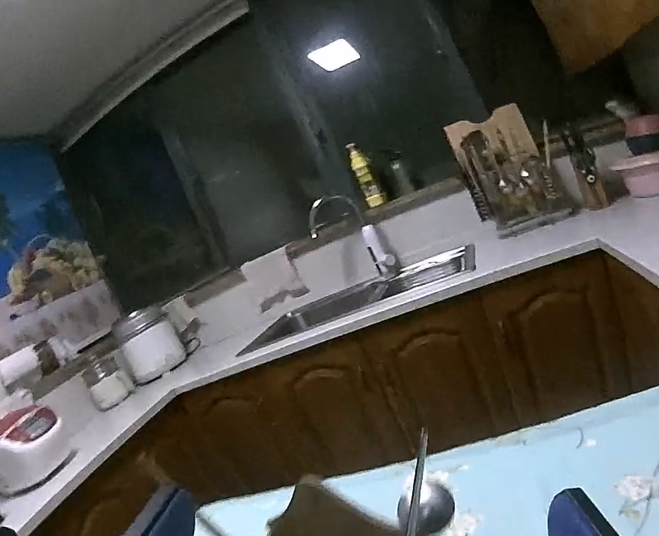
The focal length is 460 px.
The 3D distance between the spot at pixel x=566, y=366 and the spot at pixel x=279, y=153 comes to 1.46 meters.
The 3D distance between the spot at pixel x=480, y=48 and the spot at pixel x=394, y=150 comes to 0.56 meters.
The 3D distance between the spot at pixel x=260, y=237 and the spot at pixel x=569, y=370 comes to 1.43 meters.
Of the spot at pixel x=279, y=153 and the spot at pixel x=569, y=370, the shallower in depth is the spot at pixel x=569, y=370.
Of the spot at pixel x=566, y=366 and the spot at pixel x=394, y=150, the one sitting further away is the spot at pixel x=394, y=150.
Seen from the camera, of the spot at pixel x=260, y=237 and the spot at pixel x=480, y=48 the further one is the spot at pixel x=260, y=237.
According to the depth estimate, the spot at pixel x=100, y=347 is 1.91 meters from the camera.
